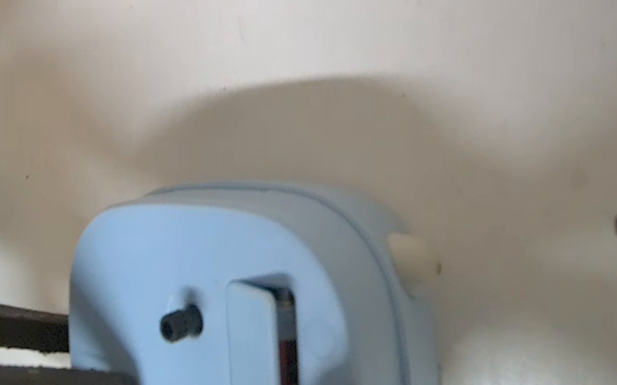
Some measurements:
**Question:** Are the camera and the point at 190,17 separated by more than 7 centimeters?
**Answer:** Yes

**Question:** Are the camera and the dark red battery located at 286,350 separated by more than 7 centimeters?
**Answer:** Yes

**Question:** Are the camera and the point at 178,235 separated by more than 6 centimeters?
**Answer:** Yes

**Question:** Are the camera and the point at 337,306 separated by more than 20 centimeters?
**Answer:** No

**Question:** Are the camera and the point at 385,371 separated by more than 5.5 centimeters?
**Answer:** Yes

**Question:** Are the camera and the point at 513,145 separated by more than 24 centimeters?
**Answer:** No

